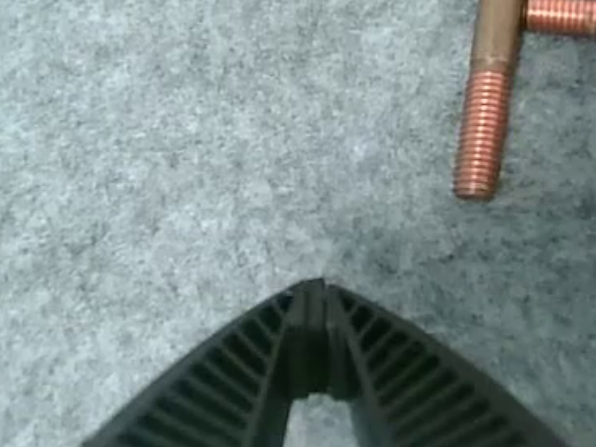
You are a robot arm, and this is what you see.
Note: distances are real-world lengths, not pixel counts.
distance from the spot at pixel 256,293 to the spot at pixel 255,141? -> Around 3.6 centimeters
Tell me the distance from the camera to the spot at pixel 255,141. -> Around 17.3 centimeters
How far is the spot at pixel 528,323 from me, looking through this camera? -> Around 14.9 centimeters
what depth is the spot at pixel 502,115 at -> Around 15.3 centimeters
Tell me the distance from the viewpoint to the spot at pixel 255,289. -> Around 16.5 centimeters
How far away does the spot at pixel 478,172 sit from the point where this was shot? -> Around 15.1 centimeters
What distance separates the spot at pixel 256,293 from the camera? -> Around 16.5 centimeters
